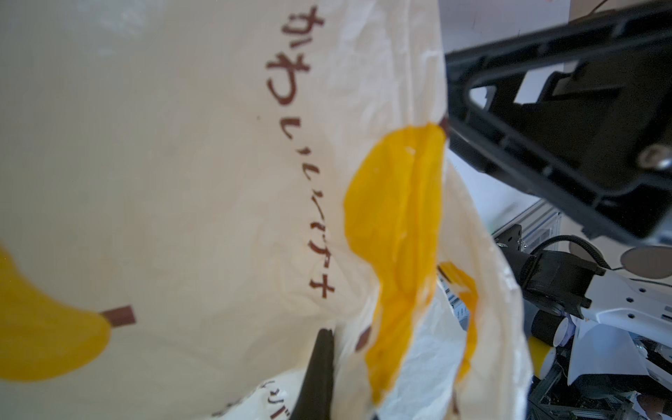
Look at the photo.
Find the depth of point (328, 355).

0.078 meters or so.

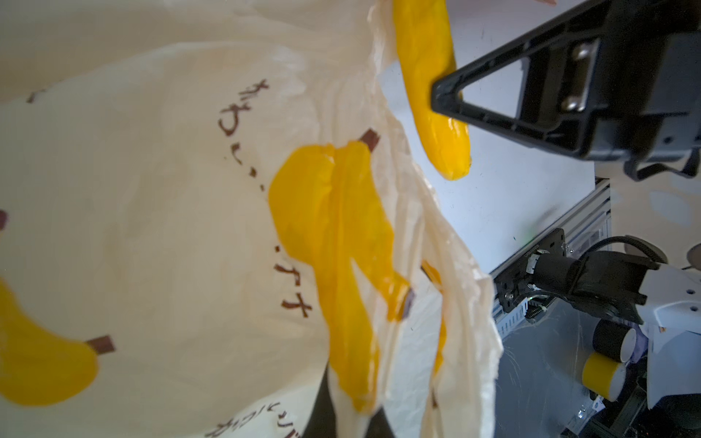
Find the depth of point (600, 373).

0.578 meters or so.

